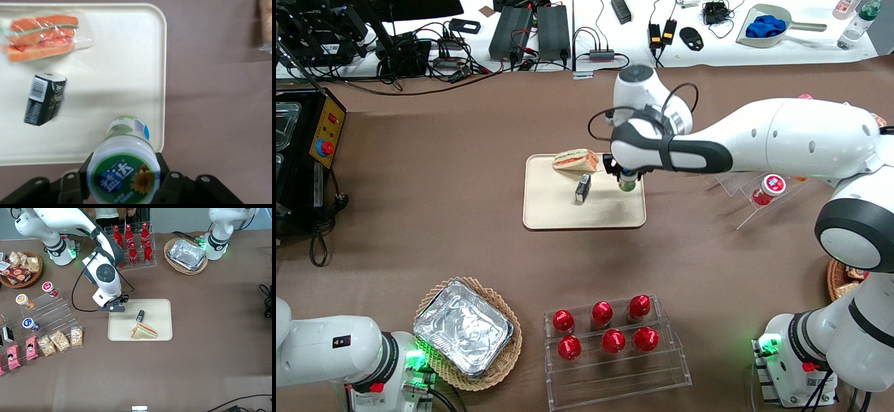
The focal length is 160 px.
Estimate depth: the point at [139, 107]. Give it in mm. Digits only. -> 296
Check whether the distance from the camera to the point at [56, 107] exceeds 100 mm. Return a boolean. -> True
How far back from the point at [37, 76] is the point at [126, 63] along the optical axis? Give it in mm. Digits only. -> 52
